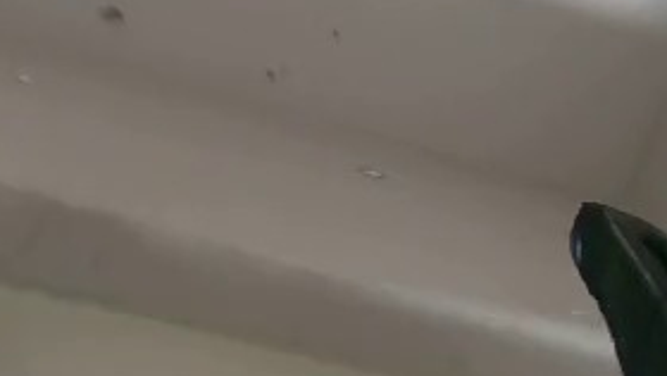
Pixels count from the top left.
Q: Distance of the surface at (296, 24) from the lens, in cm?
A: 27.2 centimeters
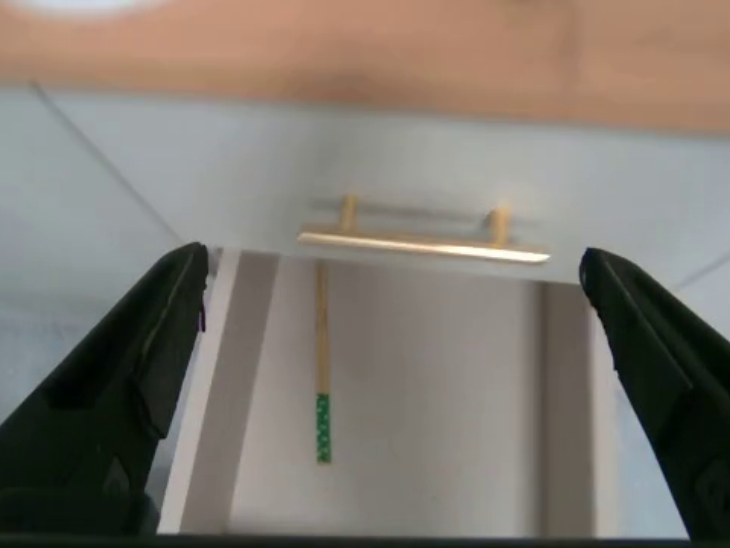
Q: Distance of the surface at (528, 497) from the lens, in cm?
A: 52.8 centimeters
